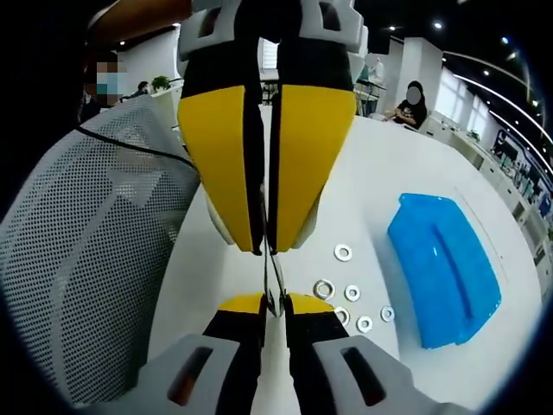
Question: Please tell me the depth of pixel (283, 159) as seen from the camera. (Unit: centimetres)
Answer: Estimated at 4.6 cm.

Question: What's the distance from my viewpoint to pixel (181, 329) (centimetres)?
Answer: It's roughly 11.1 cm from the lens.

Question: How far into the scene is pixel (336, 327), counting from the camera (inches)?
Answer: 2.7 in from the camera.

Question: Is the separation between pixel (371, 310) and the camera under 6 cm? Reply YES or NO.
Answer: NO

